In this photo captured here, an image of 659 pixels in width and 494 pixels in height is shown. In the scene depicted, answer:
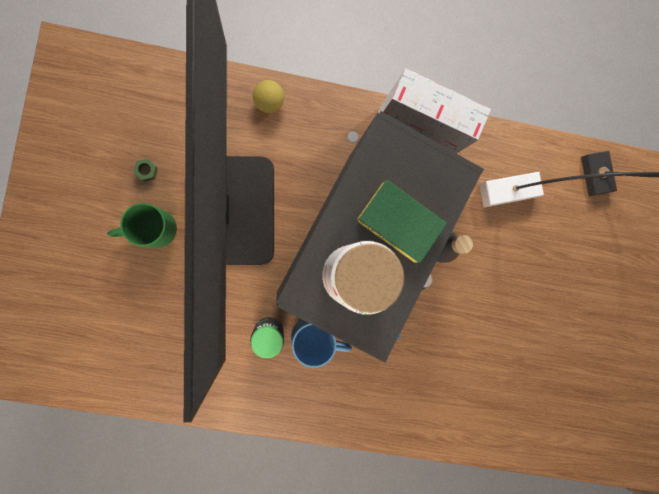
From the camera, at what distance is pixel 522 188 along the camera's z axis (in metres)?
1.035

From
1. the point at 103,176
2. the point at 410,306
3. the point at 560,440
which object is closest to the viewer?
the point at 410,306

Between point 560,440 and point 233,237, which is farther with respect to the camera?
point 560,440

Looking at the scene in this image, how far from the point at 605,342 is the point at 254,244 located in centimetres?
78.2

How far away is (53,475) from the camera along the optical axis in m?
1.689

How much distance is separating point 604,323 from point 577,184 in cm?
30.7

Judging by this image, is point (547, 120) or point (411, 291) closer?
point (411, 291)

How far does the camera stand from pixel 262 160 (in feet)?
3.315

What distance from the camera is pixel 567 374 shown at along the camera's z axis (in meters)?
1.071

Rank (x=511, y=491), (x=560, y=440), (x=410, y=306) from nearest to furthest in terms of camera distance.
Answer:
(x=410, y=306) < (x=560, y=440) < (x=511, y=491)

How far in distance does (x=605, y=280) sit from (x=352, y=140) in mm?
631

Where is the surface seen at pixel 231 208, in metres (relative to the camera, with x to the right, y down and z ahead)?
(-0.196, -0.077, 1.001)

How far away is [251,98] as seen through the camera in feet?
3.354

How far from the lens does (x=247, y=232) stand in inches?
39.46

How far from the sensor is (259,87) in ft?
3.177

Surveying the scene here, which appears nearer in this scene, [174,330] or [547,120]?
[174,330]

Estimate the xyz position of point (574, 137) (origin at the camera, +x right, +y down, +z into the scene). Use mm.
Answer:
(537, -241, 1091)

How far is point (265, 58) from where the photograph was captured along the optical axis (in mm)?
1810

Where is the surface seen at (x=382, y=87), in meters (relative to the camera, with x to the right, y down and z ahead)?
(0.197, -0.592, 1.851)

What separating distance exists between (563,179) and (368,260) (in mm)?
543

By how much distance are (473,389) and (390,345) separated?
1.337ft

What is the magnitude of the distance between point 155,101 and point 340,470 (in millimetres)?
1403

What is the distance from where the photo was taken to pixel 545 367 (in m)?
1.066
